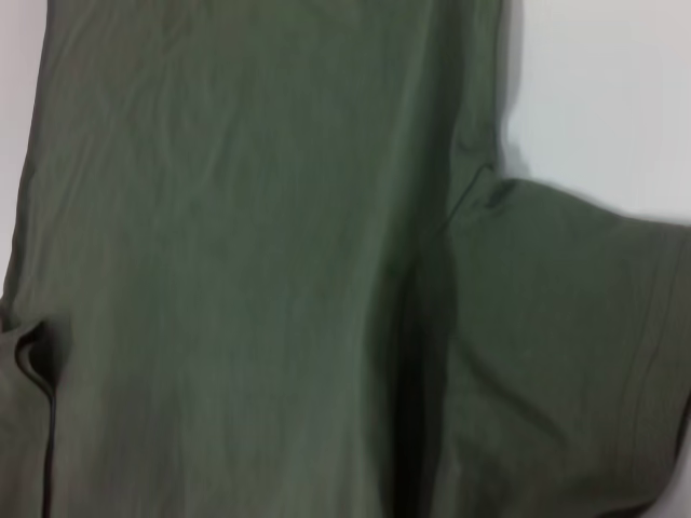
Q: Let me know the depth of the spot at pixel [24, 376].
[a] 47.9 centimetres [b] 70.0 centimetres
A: a
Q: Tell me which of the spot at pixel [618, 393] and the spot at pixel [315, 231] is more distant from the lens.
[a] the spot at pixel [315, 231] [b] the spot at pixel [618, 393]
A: a
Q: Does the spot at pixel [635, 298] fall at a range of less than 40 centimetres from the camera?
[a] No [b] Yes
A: b
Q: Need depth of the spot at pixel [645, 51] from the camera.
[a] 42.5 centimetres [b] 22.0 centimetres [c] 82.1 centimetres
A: b
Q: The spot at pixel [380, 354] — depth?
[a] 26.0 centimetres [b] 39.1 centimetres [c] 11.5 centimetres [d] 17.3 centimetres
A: a
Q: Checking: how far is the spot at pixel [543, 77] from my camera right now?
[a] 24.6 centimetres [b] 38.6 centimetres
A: a
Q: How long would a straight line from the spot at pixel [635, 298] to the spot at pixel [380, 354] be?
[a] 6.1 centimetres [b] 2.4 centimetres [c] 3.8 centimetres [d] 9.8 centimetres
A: d
